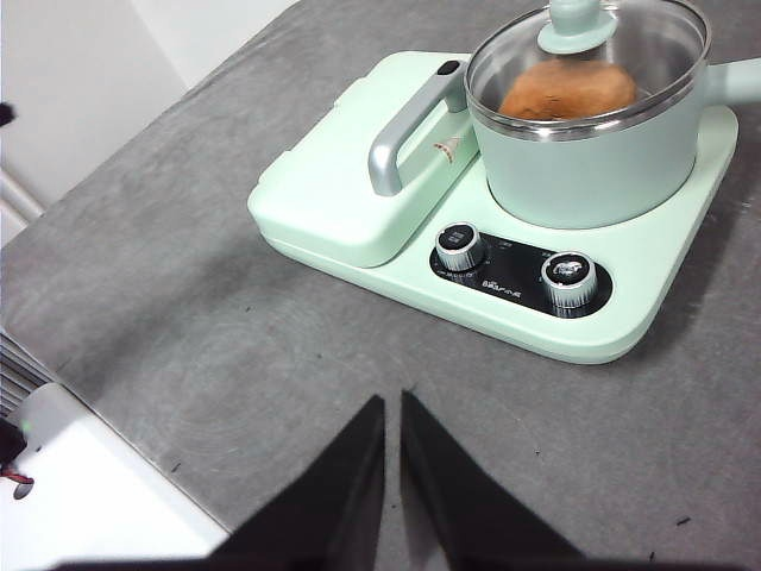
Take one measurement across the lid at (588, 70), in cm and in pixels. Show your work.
Physical size ≈ 14.7 cm
Opposite edges: (467, 70), (698, 70)
Size in the image = 698 - 467 = 231 px
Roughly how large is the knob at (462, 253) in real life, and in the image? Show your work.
Physical size ≈ 3.5 cm
Opposite edges: (449, 226), (470, 268)
Size in the image = √((470 - 449)² + (268 - 226)²) = 47 px
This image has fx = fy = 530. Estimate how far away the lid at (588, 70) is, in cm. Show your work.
Depth = focal length · physical size / size in the image = 530 · 14.7 / 231 = 33.7 cm
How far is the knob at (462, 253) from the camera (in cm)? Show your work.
Depth = focal length · physical size / size in the image = 530 · 3.5 / 47 = 39.5 cm
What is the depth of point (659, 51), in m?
0.35
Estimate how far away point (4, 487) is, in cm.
47.6
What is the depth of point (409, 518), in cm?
11.0
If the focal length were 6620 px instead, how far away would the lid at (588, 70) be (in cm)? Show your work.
Depth = focal length · physical size / size in the image = 6620 · 14.7 / 231 = 421.3 cm
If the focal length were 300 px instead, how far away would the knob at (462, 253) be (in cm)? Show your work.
Depth = focal length · physical size / size in the image = 300 · 3.5 / 47 = 22.3 cm
